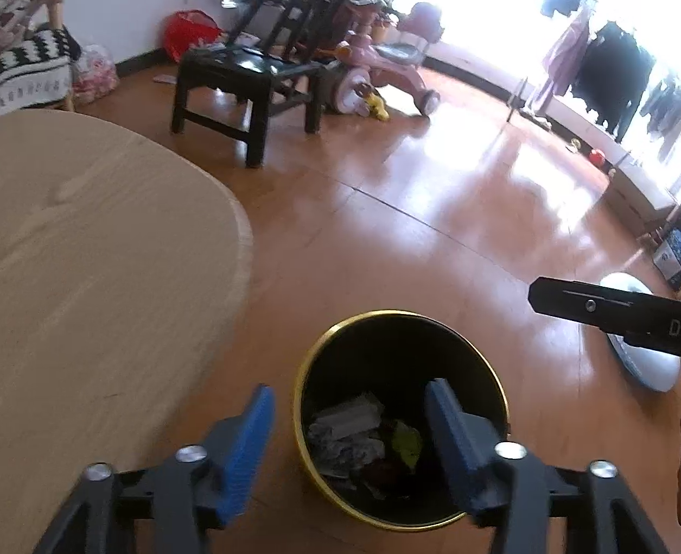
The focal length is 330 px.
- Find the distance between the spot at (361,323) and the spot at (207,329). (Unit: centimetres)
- Around 26.5cm
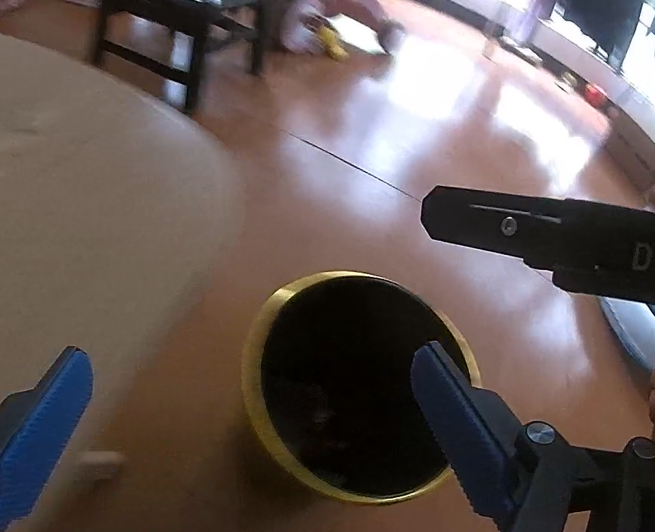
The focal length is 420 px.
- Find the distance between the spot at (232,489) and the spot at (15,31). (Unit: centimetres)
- Around 159.3cm
